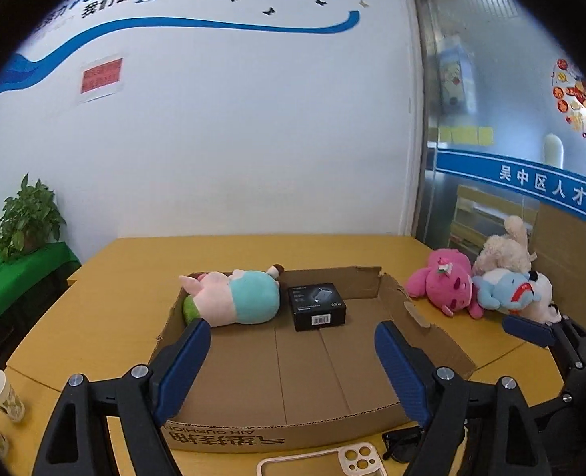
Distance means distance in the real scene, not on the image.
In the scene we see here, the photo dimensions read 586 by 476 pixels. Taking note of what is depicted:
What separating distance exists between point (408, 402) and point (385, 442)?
27.1cm

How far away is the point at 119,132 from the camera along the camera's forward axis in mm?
773

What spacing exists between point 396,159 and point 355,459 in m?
1.091

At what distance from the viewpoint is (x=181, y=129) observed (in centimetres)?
83.0

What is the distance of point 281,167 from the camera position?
947mm

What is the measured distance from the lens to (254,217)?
995mm

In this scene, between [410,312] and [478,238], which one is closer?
[410,312]

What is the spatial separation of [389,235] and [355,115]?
0.564 m

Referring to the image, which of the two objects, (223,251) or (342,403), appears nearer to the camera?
(342,403)

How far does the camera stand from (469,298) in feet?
1.552

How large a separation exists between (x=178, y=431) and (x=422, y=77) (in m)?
1.407

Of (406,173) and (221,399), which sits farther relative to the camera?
(406,173)

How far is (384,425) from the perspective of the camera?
0.236m

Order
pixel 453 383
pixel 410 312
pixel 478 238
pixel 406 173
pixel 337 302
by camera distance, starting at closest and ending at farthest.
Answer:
1. pixel 453 383
2. pixel 410 312
3. pixel 337 302
4. pixel 478 238
5. pixel 406 173

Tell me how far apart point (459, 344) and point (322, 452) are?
0.374m

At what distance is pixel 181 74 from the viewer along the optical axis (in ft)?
2.462

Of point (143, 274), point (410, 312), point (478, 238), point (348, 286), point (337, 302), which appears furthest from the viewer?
point (478, 238)

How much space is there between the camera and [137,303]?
1.640ft

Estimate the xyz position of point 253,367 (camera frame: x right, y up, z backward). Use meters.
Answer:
(-0.064, -0.209, -0.357)

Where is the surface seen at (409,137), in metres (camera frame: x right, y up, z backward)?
(0.534, 0.469, -0.979)

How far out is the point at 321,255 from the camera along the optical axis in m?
0.841

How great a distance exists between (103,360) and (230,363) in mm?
255

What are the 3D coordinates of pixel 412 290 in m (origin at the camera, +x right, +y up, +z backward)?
(0.314, -0.134, -0.580)
